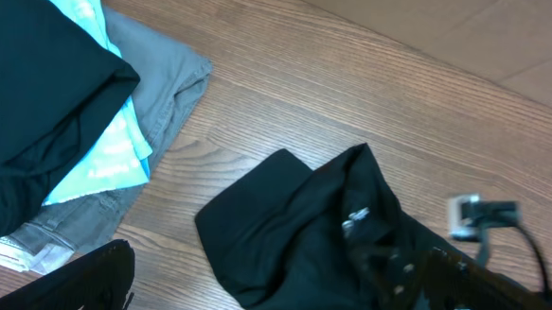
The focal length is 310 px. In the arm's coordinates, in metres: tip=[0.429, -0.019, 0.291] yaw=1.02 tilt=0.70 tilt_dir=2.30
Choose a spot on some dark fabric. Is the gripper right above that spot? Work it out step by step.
Dark fabric: pixel (56, 85)
Spot straight below the gripper: (223, 225)
Gap right in the picture ~ -0.149 m
Gap up in the picture ~ 0.114 m
Picture right, in the arm's axes = (cos(yaw), sin(yaw)) = (cos(1.02), sin(1.02)) = (0.523, 0.852)
Picture up, in the arm's axes = (-sin(yaw), cos(yaw)) = (-0.852, 0.523)
Move = gap right * picture right + gap up * picture up = -0.149 * (0.523, 0.852) + 0.114 * (-0.852, 0.523) = (-0.175, -0.067) m
Goal = tip + move = (0.429, -0.019) + (-0.175, -0.067) = (0.254, -0.086) m
Distance to move = sqrt((-0.175)**2 + (-0.067)**2) = 0.187 m
Lined up (within 0.02 m)? 0.187 >= 0.02, so no
